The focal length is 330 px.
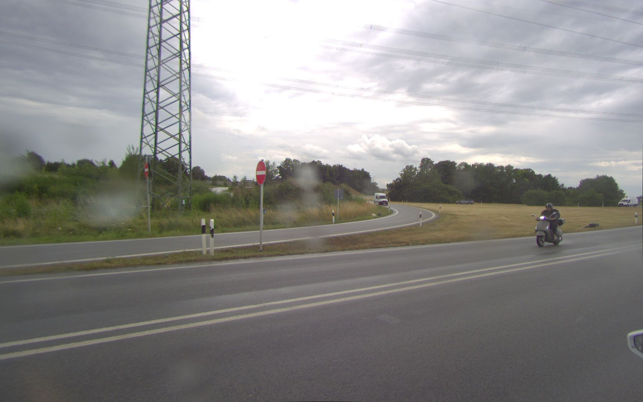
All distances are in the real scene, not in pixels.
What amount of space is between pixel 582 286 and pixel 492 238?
869 cm

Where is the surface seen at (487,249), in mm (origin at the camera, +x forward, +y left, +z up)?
(10992, -5441, -1477)

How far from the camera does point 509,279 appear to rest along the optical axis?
6.71m

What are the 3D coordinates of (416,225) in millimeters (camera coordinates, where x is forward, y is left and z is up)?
(22087, -6193, -1417)

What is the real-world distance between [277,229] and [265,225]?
3.06 m

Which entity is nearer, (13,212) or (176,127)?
(13,212)

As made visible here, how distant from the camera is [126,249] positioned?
993cm

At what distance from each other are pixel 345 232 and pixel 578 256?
948 cm

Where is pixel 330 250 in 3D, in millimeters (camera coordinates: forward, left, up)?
(10509, -188, -1452)

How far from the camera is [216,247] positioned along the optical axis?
10544 mm

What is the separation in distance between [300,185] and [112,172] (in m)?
40.4

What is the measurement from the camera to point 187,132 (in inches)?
1022

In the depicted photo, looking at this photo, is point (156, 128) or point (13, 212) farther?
point (156, 128)

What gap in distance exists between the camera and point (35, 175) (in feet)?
133

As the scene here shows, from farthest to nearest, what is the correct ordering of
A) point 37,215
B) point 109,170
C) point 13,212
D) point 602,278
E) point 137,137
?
point 109,170 → point 137,137 → point 13,212 → point 37,215 → point 602,278

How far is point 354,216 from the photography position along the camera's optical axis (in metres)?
31.3

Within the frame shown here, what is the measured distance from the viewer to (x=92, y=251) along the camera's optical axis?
9.77 metres

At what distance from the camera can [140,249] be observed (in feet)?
32.9

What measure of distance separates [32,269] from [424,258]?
918cm

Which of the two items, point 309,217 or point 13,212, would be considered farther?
point 309,217

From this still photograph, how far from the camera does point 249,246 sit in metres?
11.0

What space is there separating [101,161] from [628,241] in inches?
2703

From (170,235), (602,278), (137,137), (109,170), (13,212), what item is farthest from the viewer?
(109,170)
